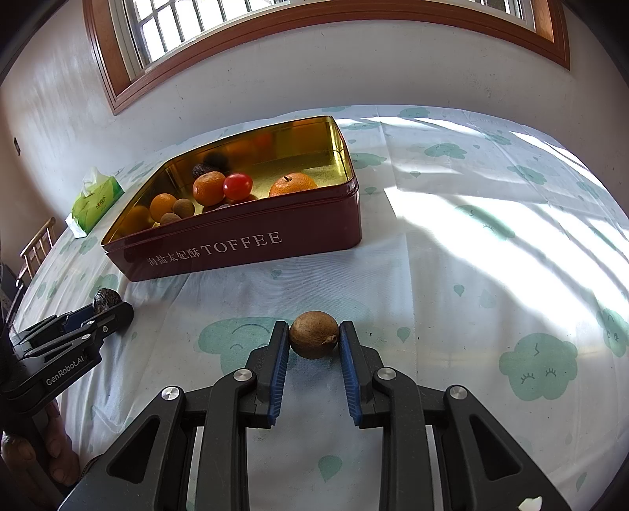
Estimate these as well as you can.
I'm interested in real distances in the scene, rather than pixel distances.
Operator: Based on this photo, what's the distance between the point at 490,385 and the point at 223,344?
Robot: 15.5 centimeters
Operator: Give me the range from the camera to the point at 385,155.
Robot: 25.4 centimeters
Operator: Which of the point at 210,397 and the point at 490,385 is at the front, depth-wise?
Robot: the point at 210,397
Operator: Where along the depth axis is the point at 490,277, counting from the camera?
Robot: 13.0 centimeters
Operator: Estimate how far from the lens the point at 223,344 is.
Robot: 13.6 centimeters
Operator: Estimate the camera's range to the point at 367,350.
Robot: 9.5 centimeters
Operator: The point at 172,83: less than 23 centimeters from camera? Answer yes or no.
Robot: no
